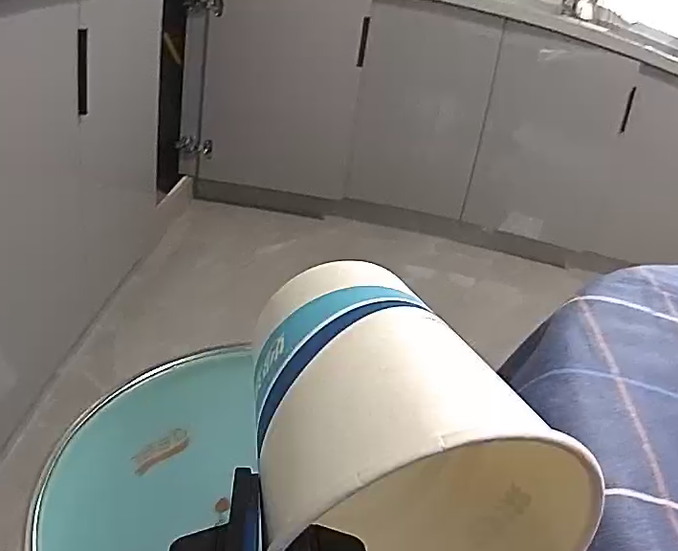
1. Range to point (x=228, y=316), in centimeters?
~134 cm
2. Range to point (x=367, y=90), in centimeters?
~166 cm
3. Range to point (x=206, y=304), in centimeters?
~136 cm
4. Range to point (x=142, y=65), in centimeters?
~112 cm
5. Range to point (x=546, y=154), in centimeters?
~171 cm
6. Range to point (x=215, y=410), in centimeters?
~31 cm
